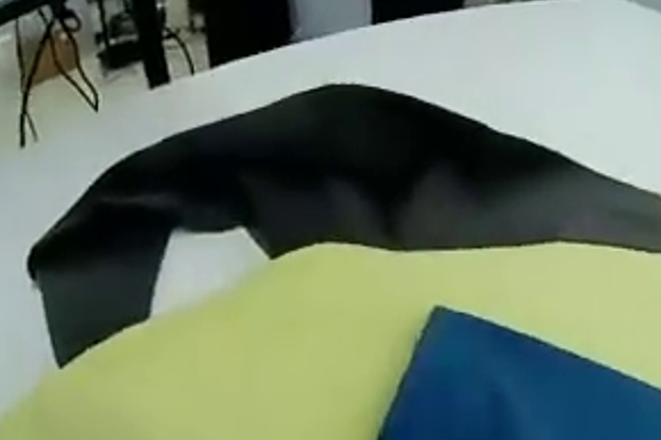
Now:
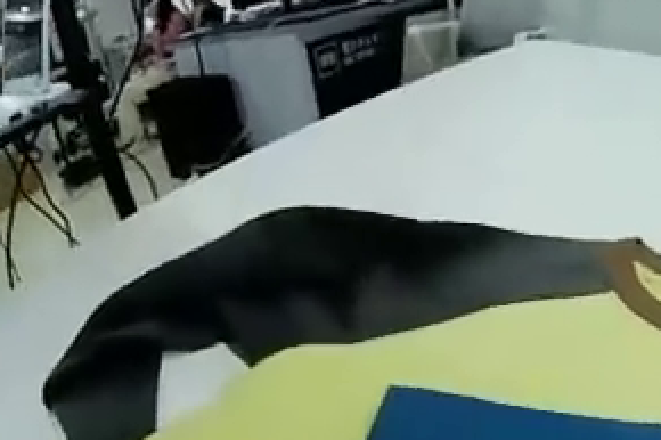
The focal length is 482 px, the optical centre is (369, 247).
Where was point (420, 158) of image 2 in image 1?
[487, 77]
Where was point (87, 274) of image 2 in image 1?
[102, 136]
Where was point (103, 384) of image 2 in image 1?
[100, 257]
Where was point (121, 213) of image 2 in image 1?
[153, 82]
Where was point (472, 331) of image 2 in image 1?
[535, 264]
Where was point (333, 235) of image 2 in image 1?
[394, 126]
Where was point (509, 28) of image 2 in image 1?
out of view
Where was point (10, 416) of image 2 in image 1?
out of view
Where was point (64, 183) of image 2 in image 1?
[101, 64]
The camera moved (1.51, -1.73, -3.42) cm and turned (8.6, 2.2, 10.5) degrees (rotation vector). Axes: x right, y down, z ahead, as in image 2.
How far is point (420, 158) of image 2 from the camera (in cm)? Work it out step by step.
In image 1: (487, 77)
Lens distortion: too large to triangulate
Depth ~ 42.8 cm
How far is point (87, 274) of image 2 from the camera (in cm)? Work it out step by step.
In image 1: (102, 136)
Lens distortion: too large to triangulate
Depth ~ 34.0 cm
